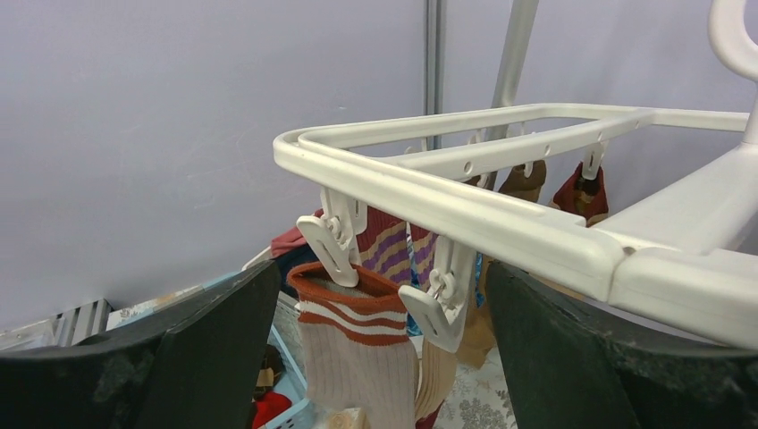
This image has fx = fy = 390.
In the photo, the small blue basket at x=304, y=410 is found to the left of the gripper.
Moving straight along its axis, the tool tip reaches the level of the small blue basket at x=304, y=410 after 4.3 centimeters.
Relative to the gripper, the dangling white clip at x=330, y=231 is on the left.
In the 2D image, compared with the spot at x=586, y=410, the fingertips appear higher.
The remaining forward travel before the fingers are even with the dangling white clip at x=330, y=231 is 3.7 centimeters.
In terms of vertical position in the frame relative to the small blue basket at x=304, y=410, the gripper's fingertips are further up.
